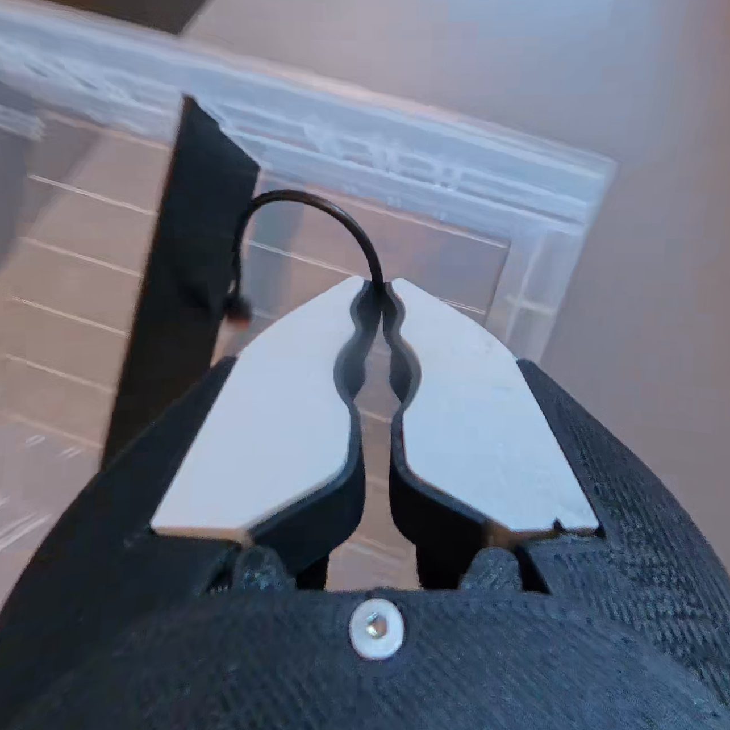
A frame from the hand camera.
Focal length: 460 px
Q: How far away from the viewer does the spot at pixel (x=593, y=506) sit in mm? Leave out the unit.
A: 69
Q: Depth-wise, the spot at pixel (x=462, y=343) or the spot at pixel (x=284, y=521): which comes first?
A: spot at pixel (x=284, y=521)
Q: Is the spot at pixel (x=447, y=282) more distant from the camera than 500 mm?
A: No.
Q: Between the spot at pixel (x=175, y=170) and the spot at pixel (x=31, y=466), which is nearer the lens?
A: spot at pixel (x=175, y=170)
